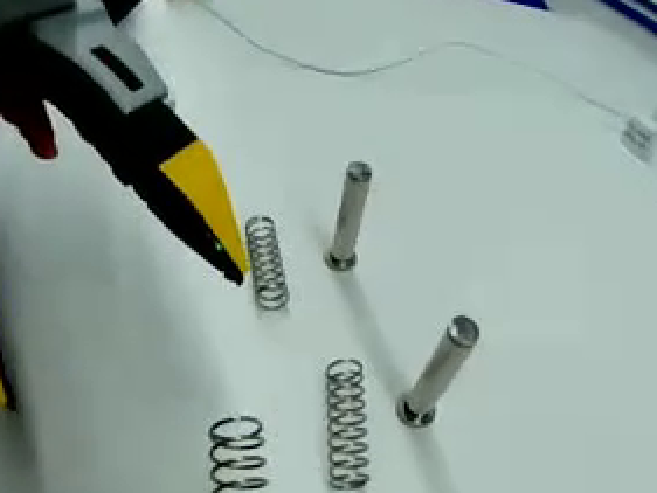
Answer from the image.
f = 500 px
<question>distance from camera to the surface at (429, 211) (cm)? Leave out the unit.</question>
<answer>30.0</answer>
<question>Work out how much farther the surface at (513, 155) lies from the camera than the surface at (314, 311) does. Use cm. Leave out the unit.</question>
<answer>14.4</answer>
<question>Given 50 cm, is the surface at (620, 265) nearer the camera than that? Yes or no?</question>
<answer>Yes</answer>
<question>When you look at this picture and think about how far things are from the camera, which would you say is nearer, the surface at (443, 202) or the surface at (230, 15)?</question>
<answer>surface at (443, 202)</answer>
